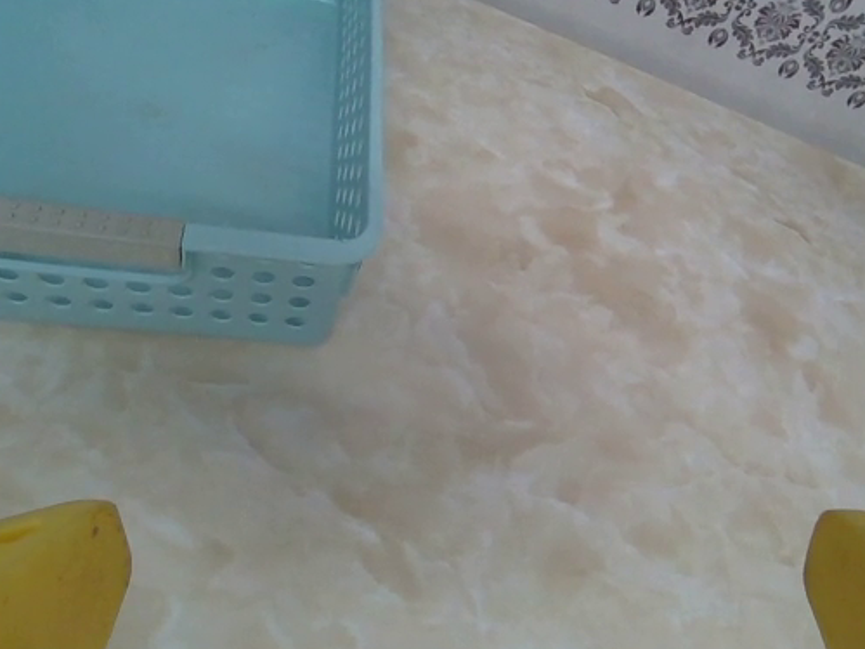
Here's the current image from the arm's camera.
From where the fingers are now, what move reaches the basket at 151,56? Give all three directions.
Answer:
Left: 0.17 metres / up: 0.02 metres / forward: 0.32 metres.
